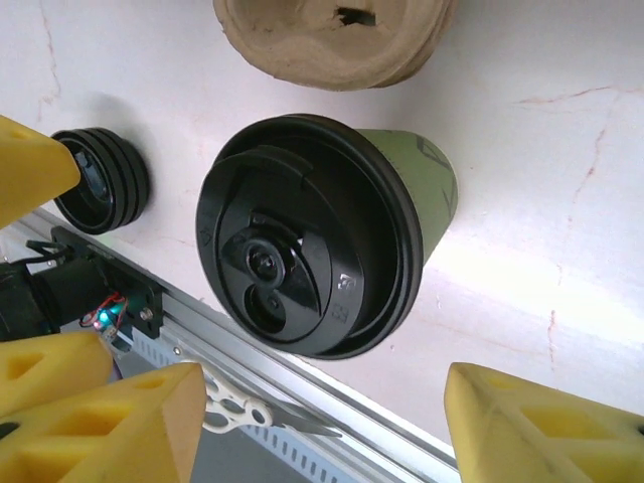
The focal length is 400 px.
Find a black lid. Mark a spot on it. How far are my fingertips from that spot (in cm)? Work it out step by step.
Where the fingertips would meet: at (325, 382), depth ≈ 9.4 cm
Black lid: at (309, 242), depth ≈ 11.9 cm
Forward = object depth - fingertip depth = 11.9 - 9.4 = 2.5 cm
Right of the fingertips ≈ -0.5 cm
Down from the fingertips ≈ -3.4 cm
Total distance = √(forward² + right² + down²) = √(2.5² + (-0.5)² + (-3.4)²) = 4.2 cm
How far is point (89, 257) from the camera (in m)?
0.437
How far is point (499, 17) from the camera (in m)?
0.176
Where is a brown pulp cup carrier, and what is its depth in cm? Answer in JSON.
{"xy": [360, 44], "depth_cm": 16.3}
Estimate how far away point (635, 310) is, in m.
0.182
